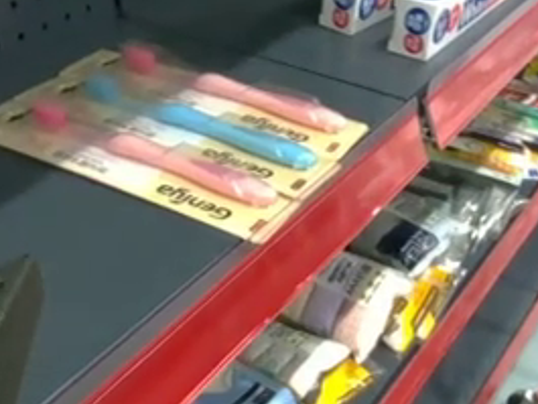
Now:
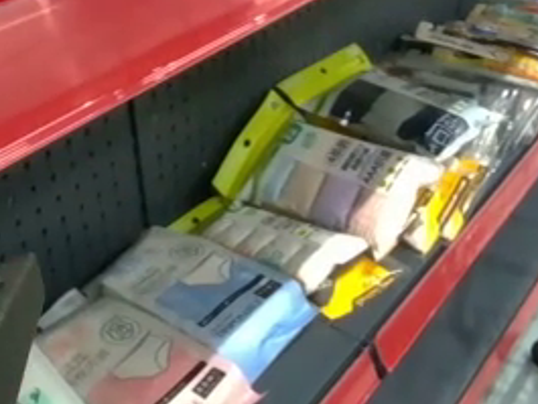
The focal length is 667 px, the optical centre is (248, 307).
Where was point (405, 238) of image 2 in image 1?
[383, 339]
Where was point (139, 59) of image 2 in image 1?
[176, 394]
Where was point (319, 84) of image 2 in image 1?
hidden
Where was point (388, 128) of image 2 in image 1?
[369, 242]
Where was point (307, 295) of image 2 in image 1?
[298, 400]
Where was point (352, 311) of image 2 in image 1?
out of view
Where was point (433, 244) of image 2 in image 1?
[408, 345]
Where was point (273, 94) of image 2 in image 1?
hidden
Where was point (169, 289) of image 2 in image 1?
hidden
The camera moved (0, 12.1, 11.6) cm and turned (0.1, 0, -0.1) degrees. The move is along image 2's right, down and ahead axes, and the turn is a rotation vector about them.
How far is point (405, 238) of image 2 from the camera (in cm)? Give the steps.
Same point in image 1: (383, 339)
Lens distortion: small
With the camera's turn undone = (383, 339) rotated by (-0.1, 0, 0.1) degrees = (383, 340)
Shift in y = 340 - 238 = 102 px
Pixels from centre = 340 - 307 = 33 px
Depth = (focal length · move down - pixels from centre · move ahead) / shift = (667 · 12.1 - 33 · 11.6) / 102 = (8070.7 - 382.8) / 102 = 7687.9 / 102 = 75.4 cm
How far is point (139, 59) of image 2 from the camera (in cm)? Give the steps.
Same point in image 1: (176, 394)
Lens distortion: small
With the camera's turn undone = (176, 394) rotated by (-0.1, 0, 0.1) degrees = (176, 395)
Shift in y = 395 - 59 = 336 px
Pixels from centre = 395 - 307 = 88 px
Depth = (focal length · move down - pixels from centre · move ahead) / shift = (667 · 12.1 - 88 · 11.6) / 336 = (8070.7 - 1020.8) / 336 = 7049.9 / 336 = 21.0 cm
